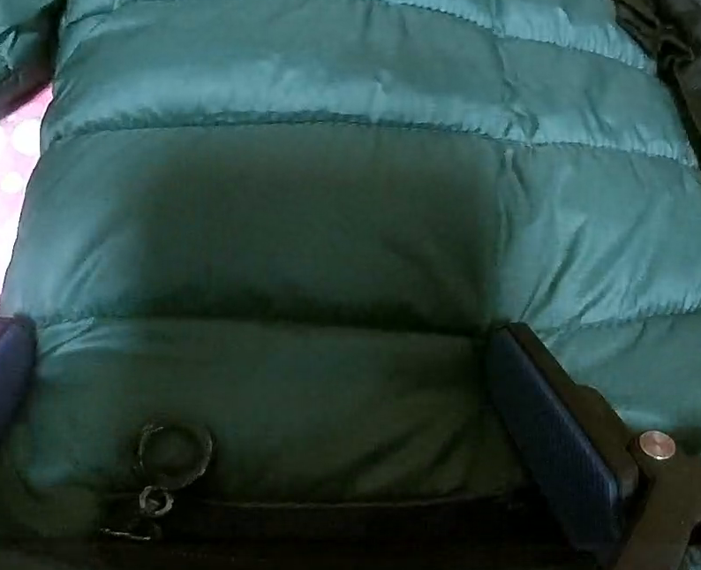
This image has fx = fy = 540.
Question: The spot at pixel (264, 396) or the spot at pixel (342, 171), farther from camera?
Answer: the spot at pixel (342, 171)

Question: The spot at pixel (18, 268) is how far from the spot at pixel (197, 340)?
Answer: 4.0 centimeters

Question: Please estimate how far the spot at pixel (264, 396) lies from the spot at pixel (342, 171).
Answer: 5.0 centimeters

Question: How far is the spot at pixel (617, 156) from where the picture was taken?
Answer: 13.2 centimeters

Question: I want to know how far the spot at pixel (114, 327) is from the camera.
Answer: 9.0 centimeters

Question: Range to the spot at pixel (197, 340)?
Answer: 9.2 centimeters

